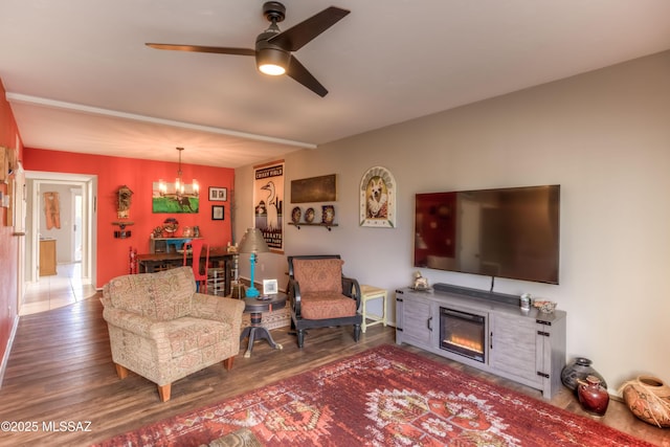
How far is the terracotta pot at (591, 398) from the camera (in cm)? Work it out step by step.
Edges: (592, 375), (592, 414)
Physical span ≈ 28.7 cm
Span in the image = 414 - 375 = 39 px
Focal length ≈ 340 px
Depth = focal length · physical span / span in the image = 340 · 28.7 / 39 = 250.2 cm
